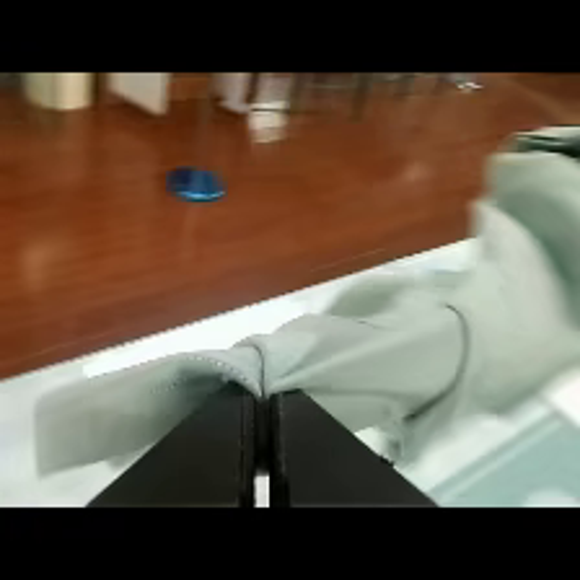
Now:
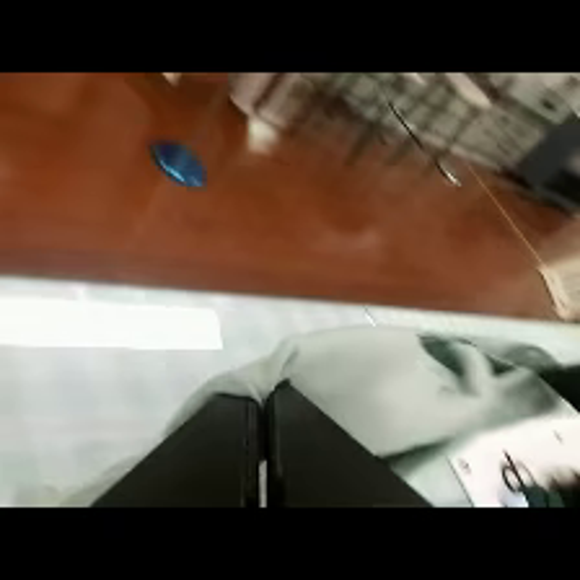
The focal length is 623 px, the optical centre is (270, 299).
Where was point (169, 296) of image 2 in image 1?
[200, 330]
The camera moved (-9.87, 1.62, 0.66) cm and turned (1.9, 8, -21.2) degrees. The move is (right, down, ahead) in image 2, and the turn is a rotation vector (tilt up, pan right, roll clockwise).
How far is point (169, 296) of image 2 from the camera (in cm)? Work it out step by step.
Match in image 1: (200, 330)
Lens distortion: small
Corrected for the turn = (200, 330) rotated by (-1.9, -8, 21.2) degrees = (101, 307)
Parallax in x = 101 - 169 = -68 px
Pixels from centre = 101 - 270 = -169 px
Depth = (focal length × move right - pixels from centre × move ahead) / parallax = (623 × (-9.87) - (-169) × 0.66) / (-68) = (-6149.01 - (-111.54)) / (-68) = -6037.47 / (-68) = 88.8 cm
